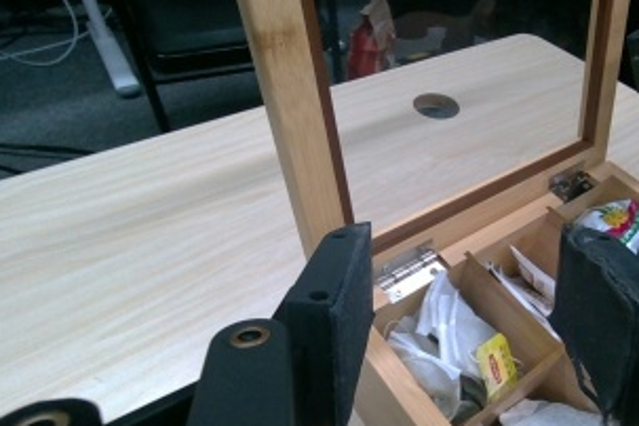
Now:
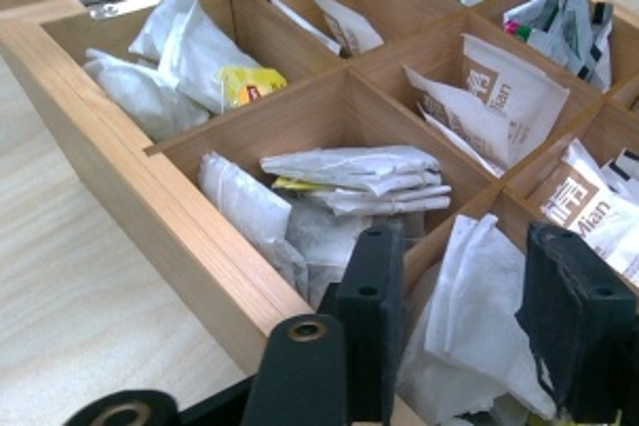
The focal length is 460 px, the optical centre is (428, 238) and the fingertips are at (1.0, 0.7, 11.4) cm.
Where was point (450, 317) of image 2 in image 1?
out of view
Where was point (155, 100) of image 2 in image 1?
[442, 381]
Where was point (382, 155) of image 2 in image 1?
out of view
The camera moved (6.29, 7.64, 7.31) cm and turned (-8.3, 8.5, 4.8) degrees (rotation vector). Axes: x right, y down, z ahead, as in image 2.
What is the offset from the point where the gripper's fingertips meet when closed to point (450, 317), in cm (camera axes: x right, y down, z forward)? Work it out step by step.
Match in image 1: out of view, so can't triangulate
Estimated depth: about 10.5 cm
Right of the camera = (x - centre x) * depth / focal length = (450 - 428) * 10.5 / 460 = 0.5 cm
Down from the camera = (y - centre y) * depth / focal length = (317 - 238) * 10.5 / 460 = 1.8 cm
Offset = (right, down, depth) - fingertips = (0.5, 1.8, 10.5) - (1.0, 0.7, 11.4) = (-0.5, 1.1, -0.9) cm
Between the fingers? yes
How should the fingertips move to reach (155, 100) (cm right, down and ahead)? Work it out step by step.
Match in image 1: (442, 381)
Lens distortion: small
With the camera's turn undone = (442, 381) rotated by (8.3, -8.5, -4.8) degrees = (383, 312)
Parallax in x = 383 - 155 = 228 px
Pixels from centre = 383 - 428 = -45 px
Depth = (focal length * move right - pixels from centre * move ahead) / parallax = (460 * 6.29 - (-45) * 7.31) / 228 = (2893.4 - (-328.95)) / 228 = 3222.35 / 228 = 14.1 cm
Right of the camera = (x - centre x) * depth / focal length = (155 - 428) * 14.1 / 460 = -8.4 cm
Down from the camera = (y - centre y) * depth / focal length = (100 - 238) * 14.1 / 460 = -4.2 cm
Offset = (right, down, depth) - fingertips = (-8.4, -4.2, 14.1) - (1.0, 0.7, 11.4) = (-9.4, -4.9, 2.7) cm
Between the fingers? no
